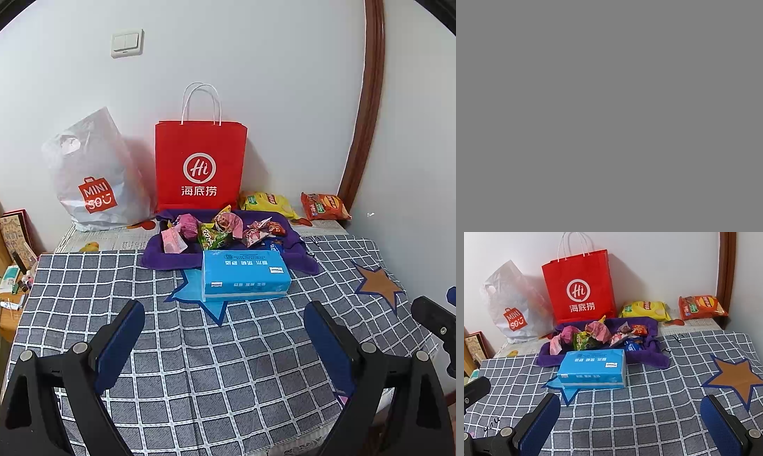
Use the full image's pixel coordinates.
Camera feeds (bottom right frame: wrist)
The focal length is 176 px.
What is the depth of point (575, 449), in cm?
27.4
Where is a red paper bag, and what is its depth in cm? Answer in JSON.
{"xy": [580, 285], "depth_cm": 55.1}
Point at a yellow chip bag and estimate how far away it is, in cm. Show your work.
Pixel: (645, 309)
Edges: (622, 307), (668, 312)
Span in the image = √((668 − 622)² + (312 − 307)²) = 46 px
Real span ≈ 17.3 cm
Distance from the camera = focal length × real span / span in the image = 176 × 17.3 / 46 = 66.2 cm
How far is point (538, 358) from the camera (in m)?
0.478
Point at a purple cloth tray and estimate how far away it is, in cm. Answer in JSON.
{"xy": [653, 356], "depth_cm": 43.8}
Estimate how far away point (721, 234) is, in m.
0.524
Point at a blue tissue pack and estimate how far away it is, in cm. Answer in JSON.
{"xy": [594, 368], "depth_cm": 37.7}
